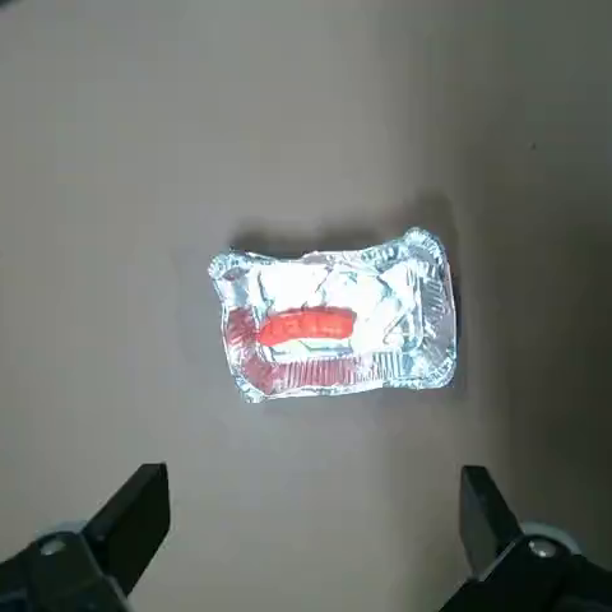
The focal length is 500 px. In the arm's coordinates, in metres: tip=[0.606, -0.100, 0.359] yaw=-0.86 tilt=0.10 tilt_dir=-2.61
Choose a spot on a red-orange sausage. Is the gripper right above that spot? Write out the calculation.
Red-orange sausage: pixel (306, 327)
Spot straight below the gripper: (348, 284)
Gap right in the image ≈ -0.042 m
Gap up in the image ≈ -0.043 m
Image right, in the arm's axes = (cos(yaw), sin(yaw)) = (cos(-0.86), sin(-0.86)) = (0.652, -0.758)
Image up, in the arm's axes = (-sin(yaw), cos(yaw)) = (0.758, 0.652)
Move = gap right × image right + gap up × image up = -0.042 × (0.652, -0.758) + (-0.043) × (0.758, 0.652) = (-0.060, 0.004) m
Target = tip + move = (0.606, -0.100) + (-0.060, 0.004) = (0.546, -0.096) m
Length of the move = √((-0.060)² + 0.004²) = 0.060 m
Lined up (within 0.02 m)? 0.060 ≥ 0.02, so no
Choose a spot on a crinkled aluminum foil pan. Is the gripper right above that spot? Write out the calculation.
Crinkled aluminum foil pan: pixel (430, 282)
Spot straight below the gripper: (348, 284)
Gap right in the image ≈ 0.080 m
Gap up in the image ≈ 0.006 m
Image right, in the arm's axes = (cos(yaw), sin(yaw)) = (cos(-0.86), sin(-0.86)) = (0.652, -0.758)
Image up, in the arm's axes = (-sin(yaw), cos(yaw)) = (0.758, 0.652)
Move = gap right × image right + gap up × image up = 0.080 × (0.652, -0.758) + 0.006 × (0.758, 0.652) = (0.057, -0.057) m
Target = tip + move = (0.606, -0.100) + (0.057, -0.057) = (0.663, -0.157) m
Length of the move = √(0.057² + (-0.057)²) = 0.081 m
Lined up (within 0.02 m)? 0.081 ≥ 0.02, so no
